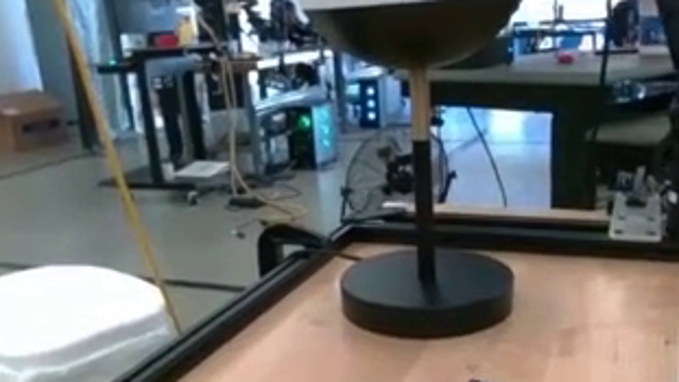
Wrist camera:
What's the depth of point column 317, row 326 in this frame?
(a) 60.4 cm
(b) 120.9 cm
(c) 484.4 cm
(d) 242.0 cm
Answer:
(a) 60.4 cm
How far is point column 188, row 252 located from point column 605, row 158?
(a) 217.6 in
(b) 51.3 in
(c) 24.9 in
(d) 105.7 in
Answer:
(d) 105.7 in
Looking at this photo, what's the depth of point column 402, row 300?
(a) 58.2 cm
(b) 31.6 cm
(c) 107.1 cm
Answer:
(a) 58.2 cm
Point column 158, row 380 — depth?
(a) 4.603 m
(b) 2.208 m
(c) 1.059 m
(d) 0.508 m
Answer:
(d) 0.508 m
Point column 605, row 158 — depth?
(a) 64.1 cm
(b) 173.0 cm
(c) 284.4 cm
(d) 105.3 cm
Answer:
(d) 105.3 cm
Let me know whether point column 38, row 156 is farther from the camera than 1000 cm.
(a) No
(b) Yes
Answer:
(a) No
